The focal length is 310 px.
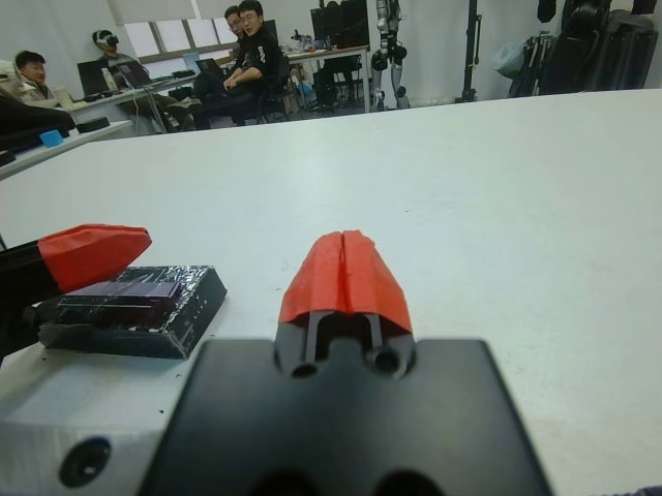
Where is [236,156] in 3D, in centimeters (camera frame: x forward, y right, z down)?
(50.1, -17.0, -18.1)

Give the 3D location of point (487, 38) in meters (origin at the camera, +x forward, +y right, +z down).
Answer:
(2.384, 1.146, -1.791)

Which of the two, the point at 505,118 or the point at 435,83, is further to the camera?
the point at 435,83

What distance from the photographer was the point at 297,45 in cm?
284.2

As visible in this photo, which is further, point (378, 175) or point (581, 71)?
point (581, 71)

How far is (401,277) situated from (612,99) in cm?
56.9

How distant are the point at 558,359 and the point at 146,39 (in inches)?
161.23

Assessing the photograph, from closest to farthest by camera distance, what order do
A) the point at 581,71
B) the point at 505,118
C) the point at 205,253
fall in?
the point at 205,253 < the point at 505,118 < the point at 581,71

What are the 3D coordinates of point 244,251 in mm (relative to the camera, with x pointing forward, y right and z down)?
(257, -80, -14)

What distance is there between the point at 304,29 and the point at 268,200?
3.312 metres

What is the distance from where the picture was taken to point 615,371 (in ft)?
0.436

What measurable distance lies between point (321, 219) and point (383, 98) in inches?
107.55

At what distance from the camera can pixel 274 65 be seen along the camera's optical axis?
234.3 cm

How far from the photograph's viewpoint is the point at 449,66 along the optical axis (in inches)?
103.11

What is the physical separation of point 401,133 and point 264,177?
8.93 inches

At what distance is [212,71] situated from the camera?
2.445 meters

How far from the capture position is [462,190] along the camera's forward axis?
0.296 m

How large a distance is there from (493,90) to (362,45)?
1157 millimetres

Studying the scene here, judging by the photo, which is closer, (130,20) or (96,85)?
(96,85)

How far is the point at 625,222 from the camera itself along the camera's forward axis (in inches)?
8.69

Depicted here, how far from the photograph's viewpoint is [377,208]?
29.0cm

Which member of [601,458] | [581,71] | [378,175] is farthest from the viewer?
[581,71]

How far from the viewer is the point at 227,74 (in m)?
2.452
